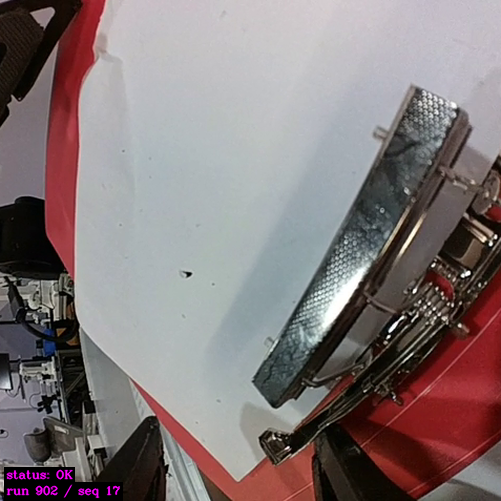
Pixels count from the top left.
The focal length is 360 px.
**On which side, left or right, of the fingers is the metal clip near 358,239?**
right

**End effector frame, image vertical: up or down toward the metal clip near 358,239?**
up

